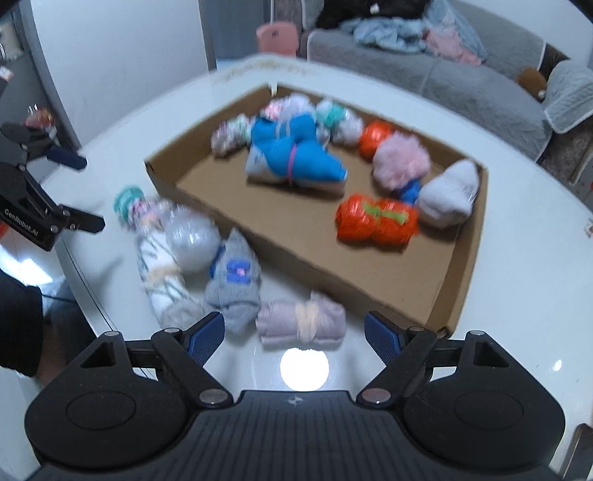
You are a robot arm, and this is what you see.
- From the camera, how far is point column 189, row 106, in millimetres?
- 362 mm.
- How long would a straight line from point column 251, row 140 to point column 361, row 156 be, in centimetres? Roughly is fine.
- 12 cm.
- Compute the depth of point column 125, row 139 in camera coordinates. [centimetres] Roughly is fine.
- 32 cm.
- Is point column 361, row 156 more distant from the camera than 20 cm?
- Yes.
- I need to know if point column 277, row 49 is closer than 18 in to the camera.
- No.
